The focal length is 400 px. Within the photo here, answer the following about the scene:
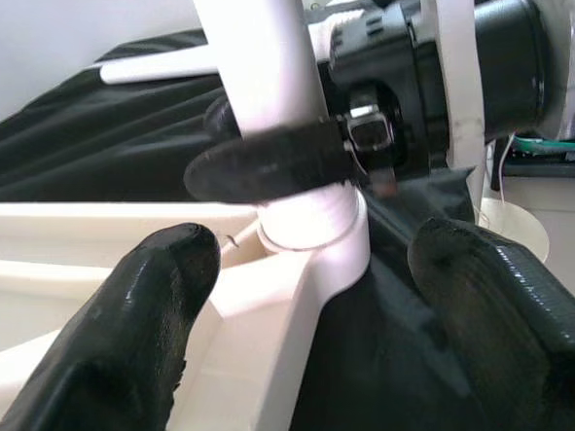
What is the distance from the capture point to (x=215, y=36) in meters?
0.131

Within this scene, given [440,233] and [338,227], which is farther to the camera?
[338,227]

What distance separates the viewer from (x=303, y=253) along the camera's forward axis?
18.3 cm

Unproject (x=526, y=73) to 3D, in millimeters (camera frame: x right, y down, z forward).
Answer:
(73, -43, 121)

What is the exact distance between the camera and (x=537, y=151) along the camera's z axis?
935 mm

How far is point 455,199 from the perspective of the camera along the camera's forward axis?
23.8 cm

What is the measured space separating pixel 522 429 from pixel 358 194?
140mm

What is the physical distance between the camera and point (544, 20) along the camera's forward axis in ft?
0.383

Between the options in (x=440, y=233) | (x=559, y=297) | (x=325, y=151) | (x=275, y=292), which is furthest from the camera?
(x=275, y=292)

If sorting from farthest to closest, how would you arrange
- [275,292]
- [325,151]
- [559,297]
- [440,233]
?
[275,292] > [325,151] > [440,233] > [559,297]

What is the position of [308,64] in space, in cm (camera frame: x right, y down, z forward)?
(0.7, -5.2, 13.7)

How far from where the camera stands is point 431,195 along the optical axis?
0.240 m

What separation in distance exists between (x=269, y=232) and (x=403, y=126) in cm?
8.1

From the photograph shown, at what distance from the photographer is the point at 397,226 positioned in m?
0.222

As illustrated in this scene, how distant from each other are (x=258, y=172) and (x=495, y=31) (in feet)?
0.279

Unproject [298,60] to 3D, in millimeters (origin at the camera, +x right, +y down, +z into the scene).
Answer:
(4, -52, 134)

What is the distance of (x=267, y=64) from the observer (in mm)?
131

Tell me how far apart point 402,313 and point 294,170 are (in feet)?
0.334

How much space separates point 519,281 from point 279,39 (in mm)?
102

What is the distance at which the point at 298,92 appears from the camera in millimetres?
137

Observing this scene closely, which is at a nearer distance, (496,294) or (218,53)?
(496,294)

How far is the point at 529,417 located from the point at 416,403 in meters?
0.111

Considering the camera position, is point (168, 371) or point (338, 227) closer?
point (168, 371)
